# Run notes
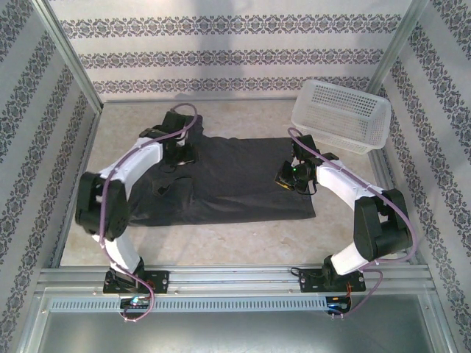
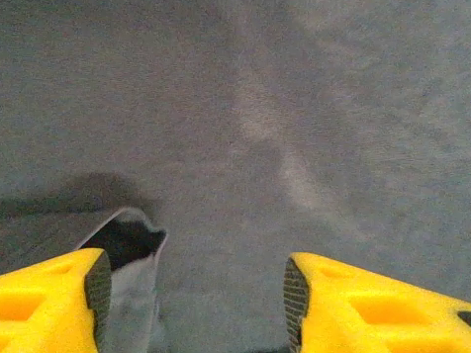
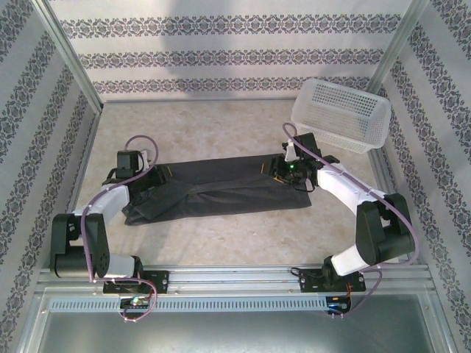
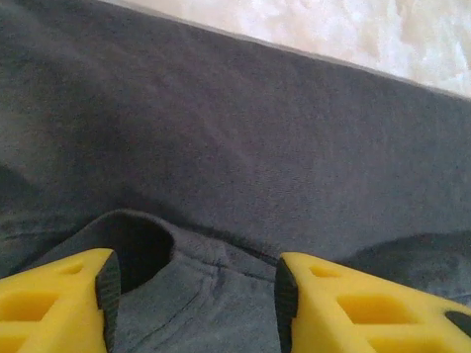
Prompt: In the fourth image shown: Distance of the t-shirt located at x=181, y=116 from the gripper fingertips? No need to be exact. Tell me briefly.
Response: The gap is 8cm.

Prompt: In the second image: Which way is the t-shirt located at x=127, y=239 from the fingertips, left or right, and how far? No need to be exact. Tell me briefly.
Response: Around 3cm left.

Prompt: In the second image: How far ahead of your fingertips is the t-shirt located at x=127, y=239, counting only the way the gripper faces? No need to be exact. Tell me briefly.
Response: Roughly 7cm.

